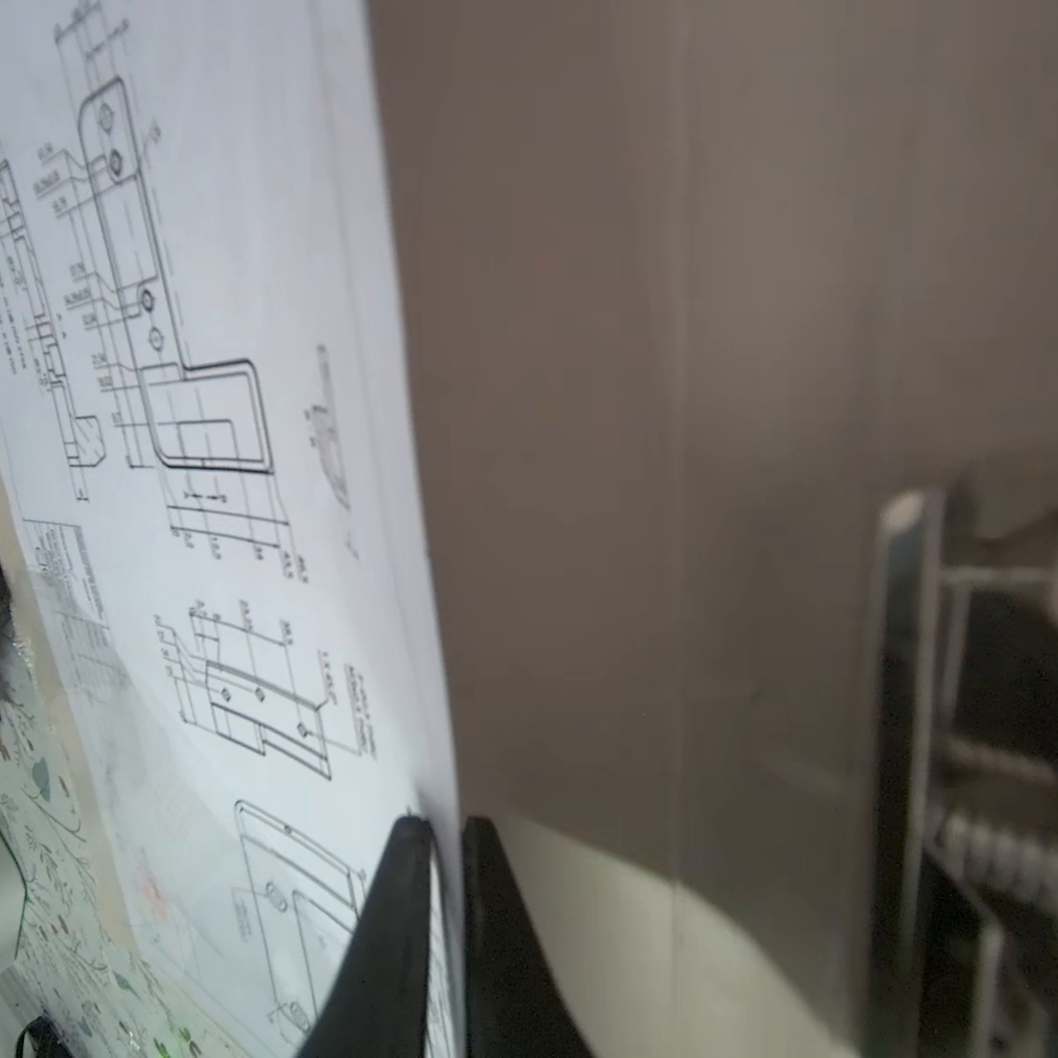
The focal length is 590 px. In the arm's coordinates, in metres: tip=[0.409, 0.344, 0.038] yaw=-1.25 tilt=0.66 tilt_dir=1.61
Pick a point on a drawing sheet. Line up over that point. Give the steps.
Drawing sheet: pixel (147, 148)
Going straight down, the gripper lands at: (482, 800)
Gap right in the picture ≈ -0.069 m
Gap up in the picture ≈ 0.104 m
Picture right, in the arm's axes = (cos(yaw), sin(yaw)) = (cos(-1.25), sin(-1.25)) = (0.315, -0.949)
Picture up, in the arm's axes = (-sin(yaw), cos(yaw)) = (0.949, 0.315)
Move = gap right * picture right + gap up * picture up = -0.069 * (0.315, -0.949) + 0.104 * (0.949, 0.315) = (0.077, 0.098) m
Goal = tip + move = (0.409, 0.344) + (0.077, 0.098) = (0.486, 0.442) m
Distance to move = sqrt(0.077^2 + 0.098^2) = 0.125 m
Lined up to begin with (within 0.02 m)? 0.125 >= 0.02, so no
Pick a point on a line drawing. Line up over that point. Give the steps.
Line drawing: pixel (306, 887)
Going straight down, the gripper lands at: (482, 800)
Gap right in the picture ≈ -0.052 m
Gap up in the picture ≈ -0.053 m
Picture right, in the arm's axes = (cos(yaw), sin(yaw)) = (cos(-1.25), sin(-1.25)) = (0.315, -0.949)
Picture up, in the arm's axes = (-sin(yaw), cos(yaw)) = (0.949, 0.315)
Move = gap right * picture right + gap up * picture up = -0.052 * (0.315, -0.949) + (-0.053) * (0.949, 0.315) = (-0.067, 0.033) m
Goal = tip + move = (0.409, 0.344) + (-0.067, 0.033) = (0.342, 0.377) m
Distance to move = sqrt((-0.067)^2 + 0.033^2) = 0.075 m
Lined up to begin with (within 0.02 m)? 0.075 >= 0.02, so no
